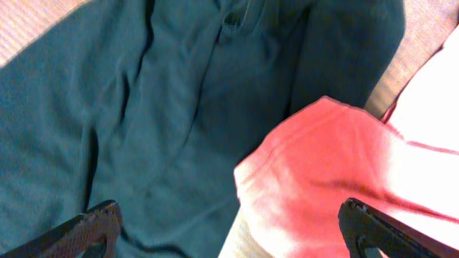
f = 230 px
Measured from the fingertips in the gripper frame, the navy garment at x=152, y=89 lies 65 mm left, 18 mm up and 116 mm forward.
From the end effector fingertips to the cloth at x=332, y=157 it is 138 mm.
